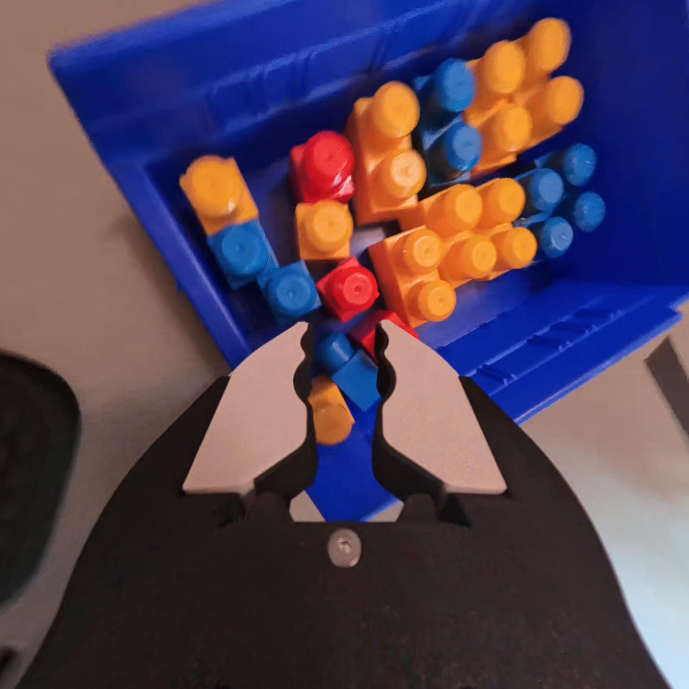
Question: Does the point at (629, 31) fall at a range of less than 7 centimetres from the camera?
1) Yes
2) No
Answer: 2

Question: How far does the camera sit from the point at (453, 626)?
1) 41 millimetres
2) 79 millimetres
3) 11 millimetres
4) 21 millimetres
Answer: 1

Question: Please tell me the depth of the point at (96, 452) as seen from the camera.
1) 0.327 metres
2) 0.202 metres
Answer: 2

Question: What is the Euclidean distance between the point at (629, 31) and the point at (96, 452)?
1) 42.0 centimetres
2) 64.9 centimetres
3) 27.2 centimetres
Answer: 1

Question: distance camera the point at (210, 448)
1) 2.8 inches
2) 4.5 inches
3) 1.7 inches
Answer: 1

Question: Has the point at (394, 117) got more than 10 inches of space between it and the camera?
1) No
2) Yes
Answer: 1

